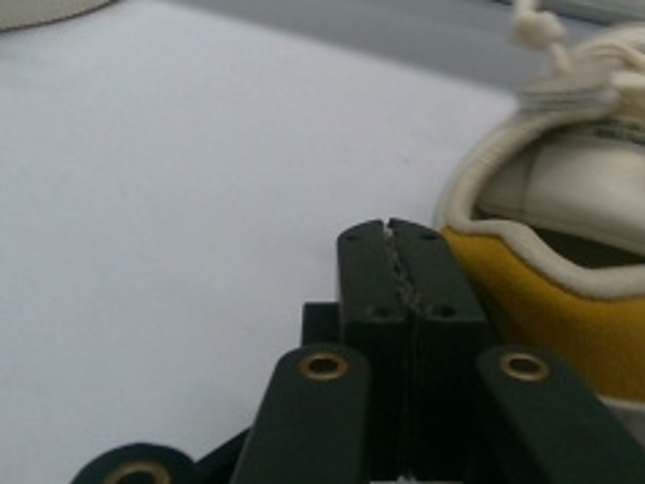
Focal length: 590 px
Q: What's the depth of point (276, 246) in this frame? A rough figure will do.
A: 18cm
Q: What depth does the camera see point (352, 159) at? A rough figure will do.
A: 20cm
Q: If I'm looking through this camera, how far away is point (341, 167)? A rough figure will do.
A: 20cm
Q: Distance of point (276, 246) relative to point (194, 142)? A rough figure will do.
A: 6cm
